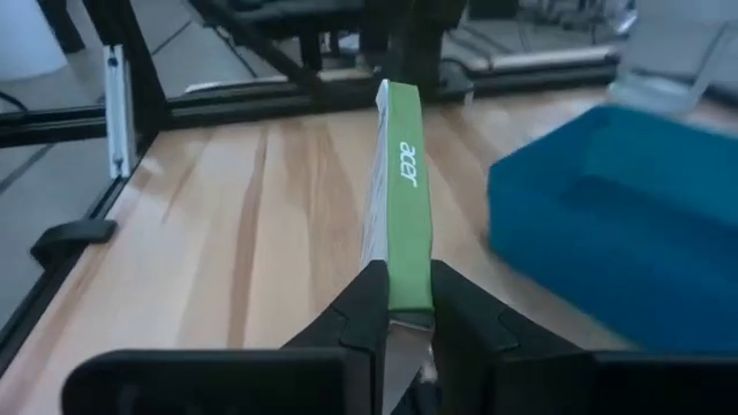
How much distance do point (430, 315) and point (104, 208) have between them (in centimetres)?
37.5

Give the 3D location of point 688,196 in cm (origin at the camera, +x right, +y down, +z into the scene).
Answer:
(27.2, -1.2, 31.7)

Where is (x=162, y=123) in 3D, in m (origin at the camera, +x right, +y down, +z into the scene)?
(-0.267, -0.112, 0.477)

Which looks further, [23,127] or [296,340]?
[23,127]

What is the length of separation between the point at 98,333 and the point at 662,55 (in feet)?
2.072

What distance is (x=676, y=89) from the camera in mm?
465

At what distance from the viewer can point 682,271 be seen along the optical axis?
0.179 metres

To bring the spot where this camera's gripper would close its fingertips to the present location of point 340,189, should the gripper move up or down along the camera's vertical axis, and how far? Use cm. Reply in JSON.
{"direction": "up", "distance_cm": 3.9}

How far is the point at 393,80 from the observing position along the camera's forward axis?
0.517 meters

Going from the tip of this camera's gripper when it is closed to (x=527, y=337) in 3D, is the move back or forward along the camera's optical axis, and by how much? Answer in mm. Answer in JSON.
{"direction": "back", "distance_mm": 46}

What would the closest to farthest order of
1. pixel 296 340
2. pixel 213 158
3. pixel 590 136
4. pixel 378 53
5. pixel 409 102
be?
pixel 296 340 → pixel 409 102 → pixel 590 136 → pixel 213 158 → pixel 378 53

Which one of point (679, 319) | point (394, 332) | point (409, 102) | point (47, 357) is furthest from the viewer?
point (47, 357)

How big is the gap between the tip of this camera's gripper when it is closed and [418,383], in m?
0.103

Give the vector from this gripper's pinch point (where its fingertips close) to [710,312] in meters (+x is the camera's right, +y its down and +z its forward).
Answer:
(0.153, 0.030, 0.069)

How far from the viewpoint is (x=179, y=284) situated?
0.273m

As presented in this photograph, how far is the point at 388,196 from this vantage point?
11.6 centimetres

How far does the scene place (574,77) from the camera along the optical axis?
0.545 m

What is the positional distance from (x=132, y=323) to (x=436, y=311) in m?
0.241

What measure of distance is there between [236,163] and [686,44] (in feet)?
1.747

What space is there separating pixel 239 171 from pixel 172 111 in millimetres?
177

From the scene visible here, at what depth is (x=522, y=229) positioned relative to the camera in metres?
0.250

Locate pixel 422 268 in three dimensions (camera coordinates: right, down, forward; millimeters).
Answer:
(14, 15, 98)

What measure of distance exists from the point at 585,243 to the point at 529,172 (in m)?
0.096

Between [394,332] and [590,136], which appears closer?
[394,332]

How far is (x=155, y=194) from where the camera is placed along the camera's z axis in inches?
14.51

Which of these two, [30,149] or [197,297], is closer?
[197,297]

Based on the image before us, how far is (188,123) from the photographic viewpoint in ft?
1.593
